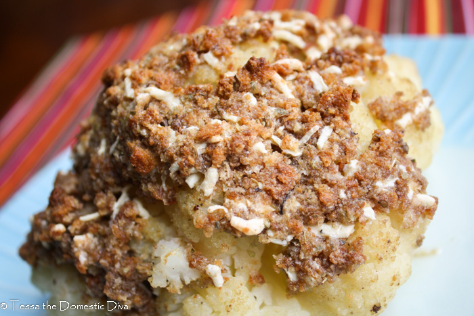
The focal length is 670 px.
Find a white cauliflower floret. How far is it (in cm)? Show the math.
Position in the image: (171, 266)
Edges: (167, 240), (176, 292)
Span in the image = sqrt((176 - 167)^2 + (292 - 240)^2) = 53 px
Physical span: about 1.7 cm
Depth = focal length * physical span / span in the image = 670 * 1.7 / 53 = 21.5 cm
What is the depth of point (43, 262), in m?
0.258
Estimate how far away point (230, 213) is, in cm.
20.4
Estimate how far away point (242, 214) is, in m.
0.203
